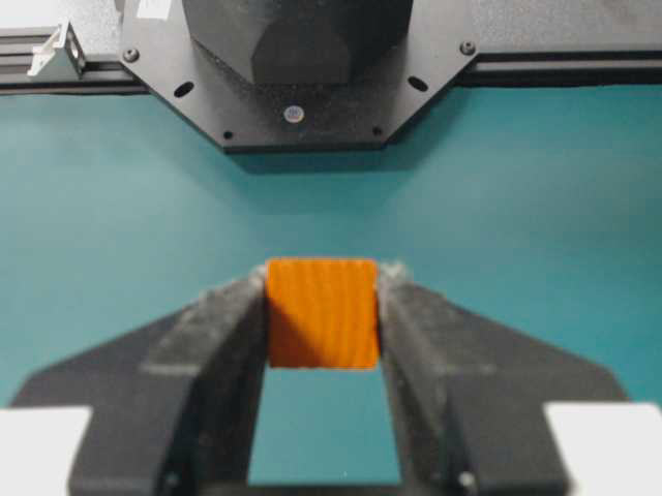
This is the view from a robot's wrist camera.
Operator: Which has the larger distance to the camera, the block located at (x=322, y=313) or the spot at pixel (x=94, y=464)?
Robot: the block located at (x=322, y=313)
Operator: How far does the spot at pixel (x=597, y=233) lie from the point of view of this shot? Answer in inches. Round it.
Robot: 13 inches
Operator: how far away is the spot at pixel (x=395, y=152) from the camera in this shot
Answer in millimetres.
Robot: 347 millimetres
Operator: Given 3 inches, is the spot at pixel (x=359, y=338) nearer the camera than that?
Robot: no
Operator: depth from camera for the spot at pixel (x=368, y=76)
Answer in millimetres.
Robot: 334 millimetres
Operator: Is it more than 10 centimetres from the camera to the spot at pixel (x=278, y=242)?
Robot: yes
